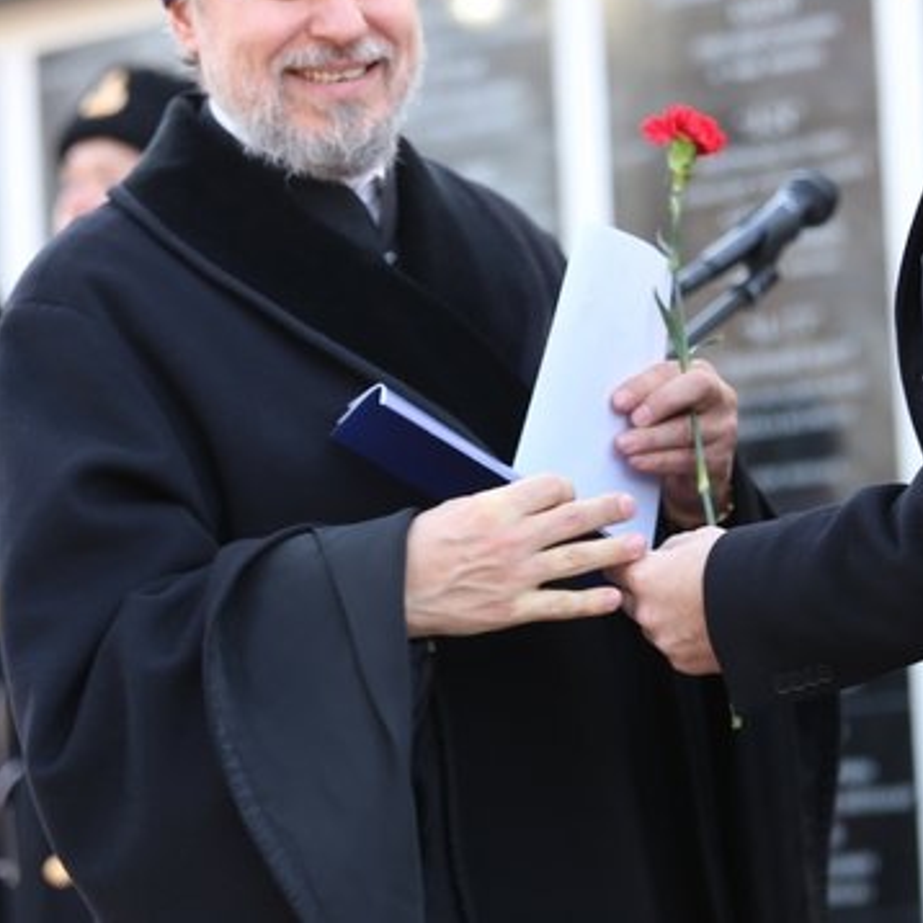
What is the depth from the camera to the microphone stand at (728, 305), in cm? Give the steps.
Opposite edges: (687, 338), (778, 268)
Physical size parallel to the image plane ≈ 15.6 cm
Size in pixels = sqrt((778 - 687)^2 + (338 - 268)^2) = 115 px
Focal length ≈ 3360 px
Depth = focal length * physical size / size in pixels = 3360 * 15.6 / 115 = 455.8 cm
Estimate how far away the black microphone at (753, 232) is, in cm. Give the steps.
Opposite edges: (681, 294), (834, 182)
Physical size parallel to the image plane ≈ 26.2 cm
Size in pixels = sqrt((834 - 681)^2 + (294 - 182)^2) = 190 px
Depth = focal length * physical size / size in pixels = 3360 * 26.2 / 190 = 463.3 cm
